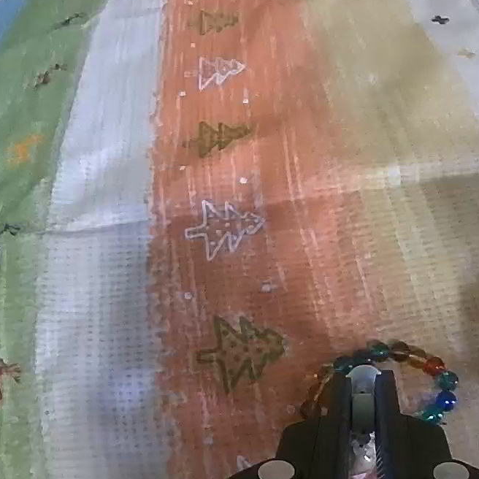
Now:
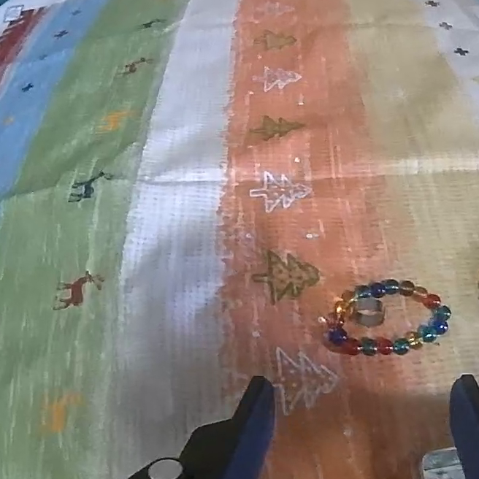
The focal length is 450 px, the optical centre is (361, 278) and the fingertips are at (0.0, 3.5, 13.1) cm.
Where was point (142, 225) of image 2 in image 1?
[54, 295]
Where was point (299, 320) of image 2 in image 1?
[263, 414]
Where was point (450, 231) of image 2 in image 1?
[451, 263]
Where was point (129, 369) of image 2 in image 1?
out of view
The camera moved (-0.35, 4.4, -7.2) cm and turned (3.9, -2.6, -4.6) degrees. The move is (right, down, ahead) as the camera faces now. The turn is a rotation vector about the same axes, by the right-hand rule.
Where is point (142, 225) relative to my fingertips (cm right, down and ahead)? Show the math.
Match in image 1: (54, 295)
Lens distortion: large, but it has little effect on this depth
With the camera's turn undone = (54, 295) rotated by (-3.9, 2.6, 4.6) degrees = (81, 302)
Shift in y = 302 − 225 = 77 px
Pixels from centre = 302 − 278 = 24 px
Depth = (focal length × move down − pixels from centre × move ahead) ÷ shift = (450 × 4.4 − 24 × (-7.2)) ÷ 77 = (1980 − (-172.8)) ÷ 77 = 2152.8 ÷ 77 = 28.0 cm
Right of the camera ≈ -15.1 cm
Down from the camera ≈ -3.6 cm
Offset = (right, down, depth) − fingertips = (-15.1, -3.6, 28.0) − (0.0, 3.5, 13.1) = (-15.1, -7.1, 14.9) cm
If I closed now, would that point be between the fingertips? no
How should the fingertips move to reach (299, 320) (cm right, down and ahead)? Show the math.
Match in image 1: (263, 414)
Lens distortion: small
With the camera's turn undone = (263, 414) rotated by (-3.9, 2.6, 4.6) degrees = (270, 439)
Shift in y = 439 − 320 = 119 px
Pixels from centre = 439 − 278 = 161 px
Depth = (focal length × move down − pixels from centre × move ahead) ÷ shift = (450 × 4.4 − 161 × (-7.2)) ÷ 119 = (1980 − (-1159.2)) ÷ 119 = 3139.2 ÷ 119 = 26.4 cm
Right of the camera = (x − centre x) × depth ÷ focal length = (299 − 361) × 26.4 ÷ 450 = -3.6 cm
Down from the camera = (y − centre y) × depth ÷ focal length = (320 − 278) × 26.4 ÷ 450 = 2.5 cm
Offset = (right, down, depth) − fingertips = (-3.6, 2.5, 26.4) − (0.0, 3.5, 13.1) = (-3.6, -1.0, 13.3) cm
If I closed now, would that point be between the fingertips? no
